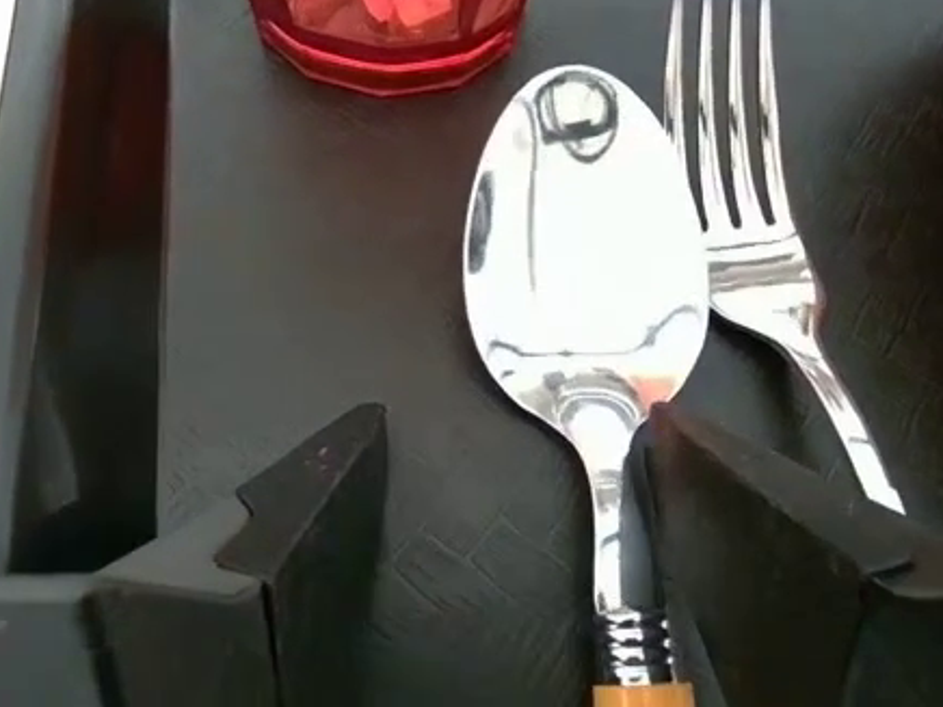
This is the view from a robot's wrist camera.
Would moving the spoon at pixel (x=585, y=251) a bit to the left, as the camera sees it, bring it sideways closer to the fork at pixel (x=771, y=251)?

no

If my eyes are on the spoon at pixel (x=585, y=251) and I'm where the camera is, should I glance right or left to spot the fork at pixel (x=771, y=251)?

right

